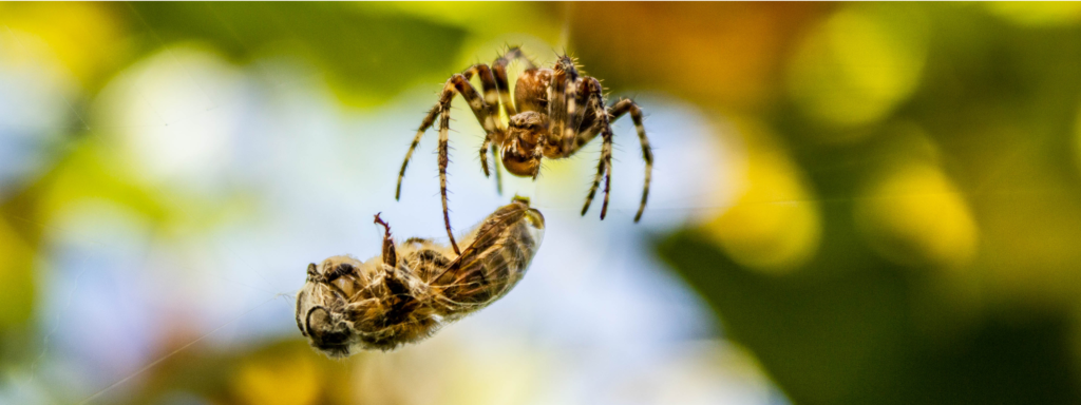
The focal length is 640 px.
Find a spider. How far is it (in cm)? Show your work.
Pixel: (533, 122)
Edge pixels: (424, 118), (643, 129)
Size in pixels = sqrt((643 - 424)^2 + (129 - 118)^2) = 219 px
Physical size ≈ 1.1 cm
Distance from the camera = focal length * physical size / size in pixels = 640 * 1.1 / 219 = 3.2 cm
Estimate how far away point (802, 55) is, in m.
0.044
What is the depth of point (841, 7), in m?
0.043
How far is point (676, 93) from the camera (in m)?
0.045
